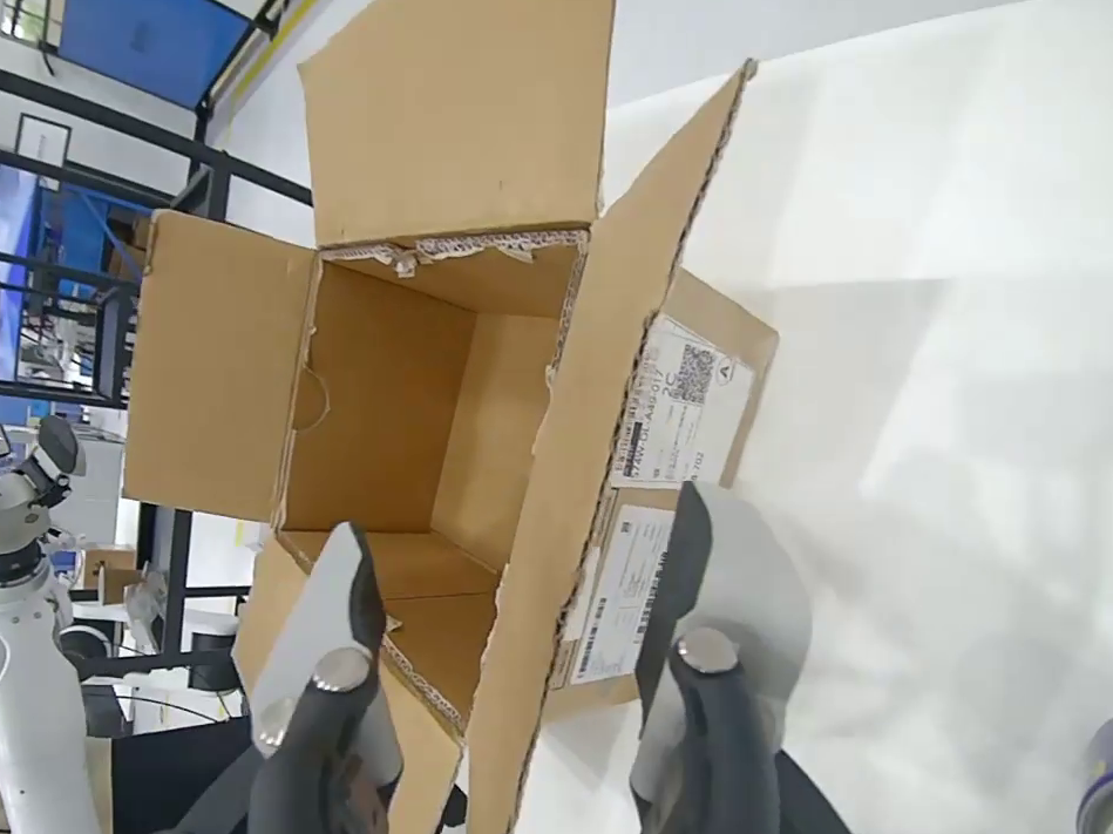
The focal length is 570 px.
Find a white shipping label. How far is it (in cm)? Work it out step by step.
Pixel: (687, 402)
Endpoints: (660, 487), (706, 341)
Apparent size = sqrt((706 - 660)**2 + (487 - 341)**2) = 153 px
Real size ~ 7.8 cm
Distance from the camera = focal length * real size / apparent size = 570 * 7.8 / 153 = 29.1 cm
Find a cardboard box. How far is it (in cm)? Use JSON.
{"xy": [427, 381], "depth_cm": 54.3}
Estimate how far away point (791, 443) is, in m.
0.314
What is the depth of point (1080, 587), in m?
0.219
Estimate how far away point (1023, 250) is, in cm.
23.9
